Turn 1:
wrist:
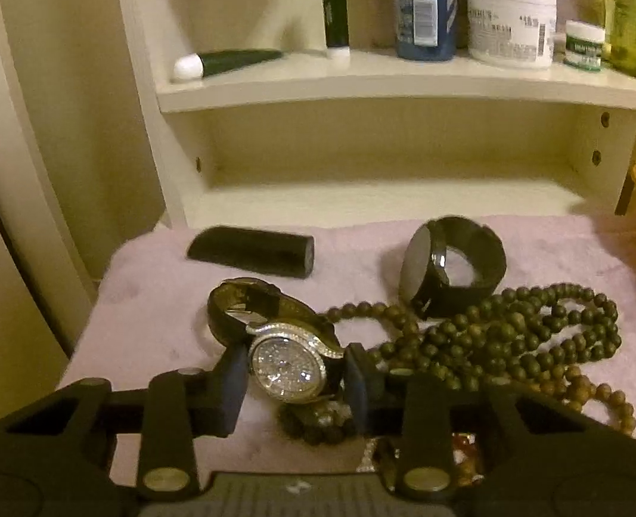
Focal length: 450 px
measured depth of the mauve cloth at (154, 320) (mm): 217
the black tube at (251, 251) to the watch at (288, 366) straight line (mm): 114
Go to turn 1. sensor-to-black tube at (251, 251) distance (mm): 243
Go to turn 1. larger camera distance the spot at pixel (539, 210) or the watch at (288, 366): spot at pixel (539, 210)
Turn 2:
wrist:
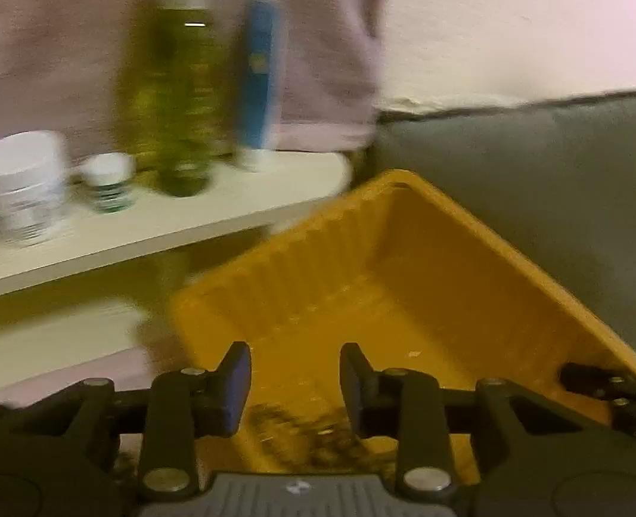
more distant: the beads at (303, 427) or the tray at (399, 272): tray
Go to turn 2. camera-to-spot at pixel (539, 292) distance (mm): 264
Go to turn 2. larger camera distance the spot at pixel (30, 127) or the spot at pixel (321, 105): spot at pixel (321, 105)
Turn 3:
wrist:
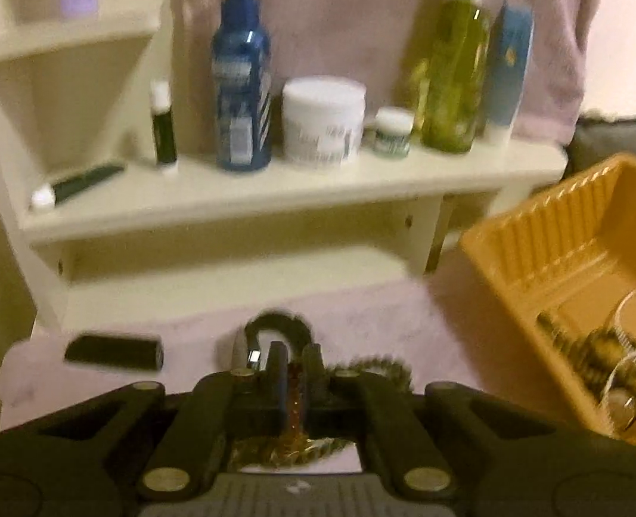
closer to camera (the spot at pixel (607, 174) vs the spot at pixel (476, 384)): spot at pixel (476, 384)
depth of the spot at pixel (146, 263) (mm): 386
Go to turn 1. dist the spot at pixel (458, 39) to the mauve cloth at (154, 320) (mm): 265
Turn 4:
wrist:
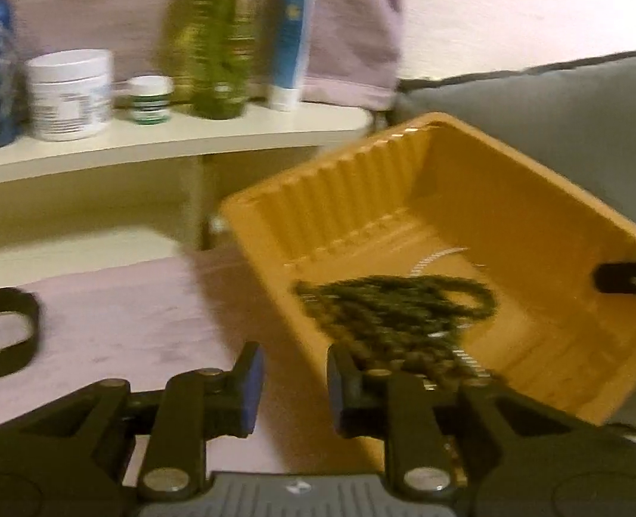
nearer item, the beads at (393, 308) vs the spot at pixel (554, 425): spot at pixel (554, 425)
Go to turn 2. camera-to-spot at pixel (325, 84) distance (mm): 370
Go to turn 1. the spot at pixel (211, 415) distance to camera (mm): 88
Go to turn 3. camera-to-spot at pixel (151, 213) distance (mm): 282
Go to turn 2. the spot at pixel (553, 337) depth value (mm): 261
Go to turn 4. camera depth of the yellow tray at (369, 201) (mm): 364
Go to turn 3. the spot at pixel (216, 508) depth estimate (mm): 54
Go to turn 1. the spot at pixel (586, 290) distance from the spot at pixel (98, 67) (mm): 385
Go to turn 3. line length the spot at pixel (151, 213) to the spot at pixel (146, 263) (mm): 119
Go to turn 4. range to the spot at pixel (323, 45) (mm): 382
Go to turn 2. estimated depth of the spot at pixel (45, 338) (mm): 308
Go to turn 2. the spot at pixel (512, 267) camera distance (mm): 278
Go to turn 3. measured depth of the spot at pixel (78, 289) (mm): 353
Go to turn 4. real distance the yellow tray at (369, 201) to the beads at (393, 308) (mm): 131
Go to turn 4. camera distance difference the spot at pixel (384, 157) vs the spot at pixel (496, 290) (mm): 51
